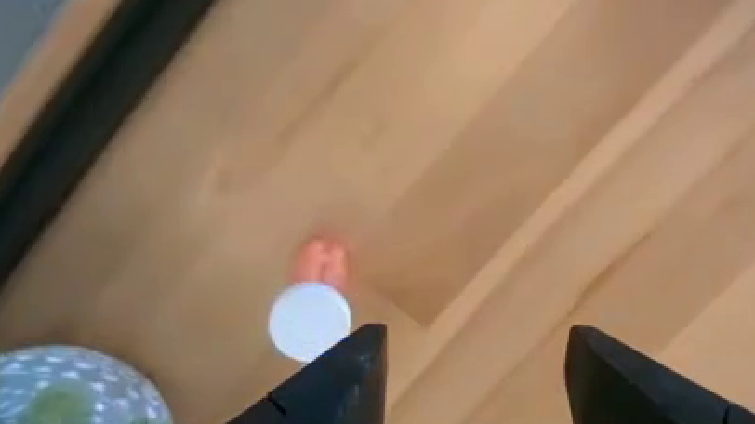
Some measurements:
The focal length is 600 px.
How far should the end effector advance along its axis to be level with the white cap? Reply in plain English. Counting only the direction the gripper points, the white cap is ahead of the jaw tips by 76 millimeters.
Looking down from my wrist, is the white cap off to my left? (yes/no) Yes
